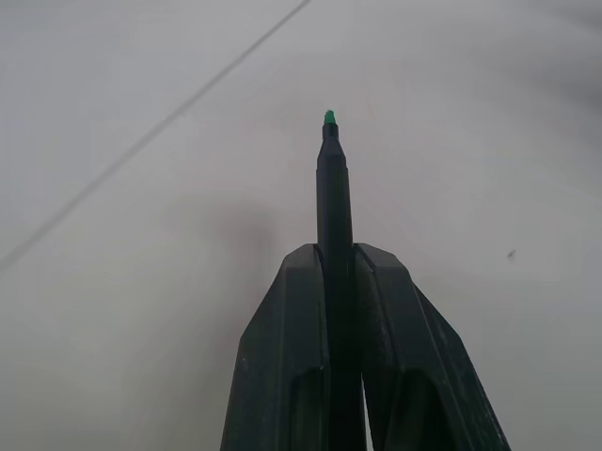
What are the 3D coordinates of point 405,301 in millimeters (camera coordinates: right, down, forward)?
(19, 13, 68)

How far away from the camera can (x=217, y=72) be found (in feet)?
0.66

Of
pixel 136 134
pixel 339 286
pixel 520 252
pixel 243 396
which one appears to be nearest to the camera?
pixel 243 396

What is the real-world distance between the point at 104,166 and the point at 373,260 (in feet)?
0.49

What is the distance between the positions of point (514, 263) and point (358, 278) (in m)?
0.09

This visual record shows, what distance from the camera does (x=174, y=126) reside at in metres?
0.18

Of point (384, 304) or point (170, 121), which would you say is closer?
point (384, 304)

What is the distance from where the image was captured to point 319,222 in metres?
0.10

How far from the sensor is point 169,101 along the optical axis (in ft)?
0.63

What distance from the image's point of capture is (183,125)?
18.3cm

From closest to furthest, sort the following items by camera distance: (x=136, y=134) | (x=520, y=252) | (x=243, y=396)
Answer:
(x=243, y=396) < (x=520, y=252) < (x=136, y=134)

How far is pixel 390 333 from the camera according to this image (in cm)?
6.2

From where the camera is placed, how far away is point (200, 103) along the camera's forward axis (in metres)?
0.19

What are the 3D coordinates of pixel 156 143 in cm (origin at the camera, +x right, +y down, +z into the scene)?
(-7.0, -4.1, 17.9)

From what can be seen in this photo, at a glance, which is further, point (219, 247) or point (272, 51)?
point (272, 51)

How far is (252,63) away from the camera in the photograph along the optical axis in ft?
0.67

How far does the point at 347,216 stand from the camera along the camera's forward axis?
3.69 inches

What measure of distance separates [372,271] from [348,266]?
0.51 inches

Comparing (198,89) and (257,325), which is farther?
(198,89)

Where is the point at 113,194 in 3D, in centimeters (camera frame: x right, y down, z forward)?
(-8.4, -1.4, 16.5)

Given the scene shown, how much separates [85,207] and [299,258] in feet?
0.41

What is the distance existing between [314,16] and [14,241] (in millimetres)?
198
